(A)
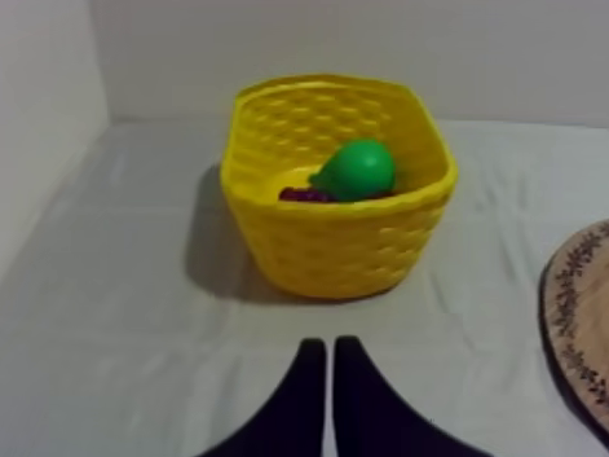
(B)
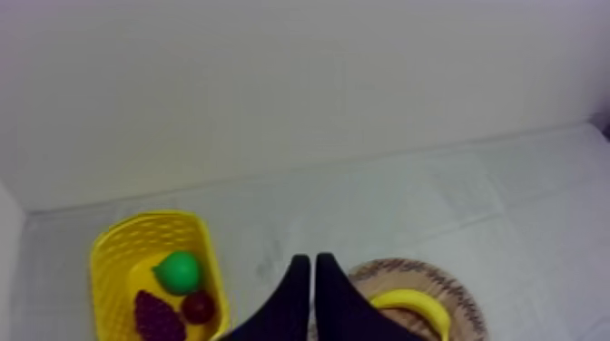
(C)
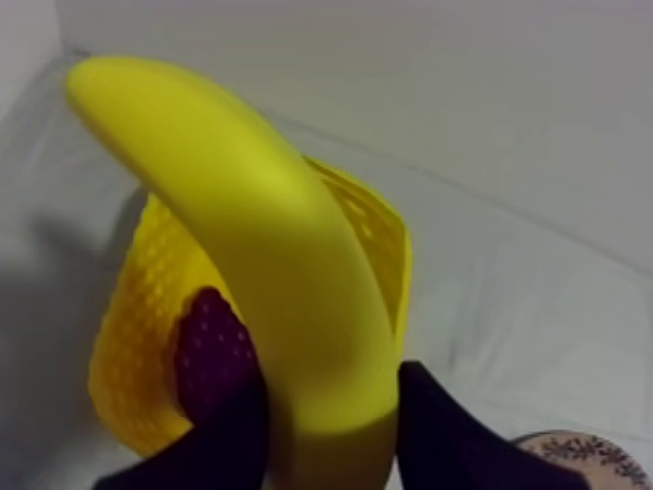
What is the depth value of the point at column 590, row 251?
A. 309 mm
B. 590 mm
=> B. 590 mm
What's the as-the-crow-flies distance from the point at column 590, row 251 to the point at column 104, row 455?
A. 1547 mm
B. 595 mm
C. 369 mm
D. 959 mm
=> B. 595 mm
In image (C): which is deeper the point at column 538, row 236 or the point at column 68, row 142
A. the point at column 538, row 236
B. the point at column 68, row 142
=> A. the point at column 538, row 236
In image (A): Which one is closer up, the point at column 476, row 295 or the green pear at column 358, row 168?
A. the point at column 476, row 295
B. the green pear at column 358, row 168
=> A. the point at column 476, row 295
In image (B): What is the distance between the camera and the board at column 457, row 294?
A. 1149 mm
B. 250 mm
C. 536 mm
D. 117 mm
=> C. 536 mm
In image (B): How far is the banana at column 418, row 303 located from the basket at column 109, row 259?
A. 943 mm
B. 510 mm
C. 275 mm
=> B. 510 mm
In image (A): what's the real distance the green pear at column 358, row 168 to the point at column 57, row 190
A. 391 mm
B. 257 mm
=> A. 391 mm
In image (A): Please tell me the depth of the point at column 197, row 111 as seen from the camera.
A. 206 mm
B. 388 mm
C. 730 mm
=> C. 730 mm
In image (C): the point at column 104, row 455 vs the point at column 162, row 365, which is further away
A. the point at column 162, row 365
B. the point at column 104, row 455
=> B. the point at column 104, row 455
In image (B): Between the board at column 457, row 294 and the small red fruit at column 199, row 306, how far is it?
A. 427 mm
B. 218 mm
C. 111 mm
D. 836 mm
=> A. 427 mm
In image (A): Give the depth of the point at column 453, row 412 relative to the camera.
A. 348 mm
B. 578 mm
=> A. 348 mm
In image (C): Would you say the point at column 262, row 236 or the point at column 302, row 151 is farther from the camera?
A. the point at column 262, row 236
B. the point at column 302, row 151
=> B. the point at column 302, row 151
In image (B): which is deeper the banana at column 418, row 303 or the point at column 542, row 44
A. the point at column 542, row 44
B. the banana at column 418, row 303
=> A. the point at column 542, row 44
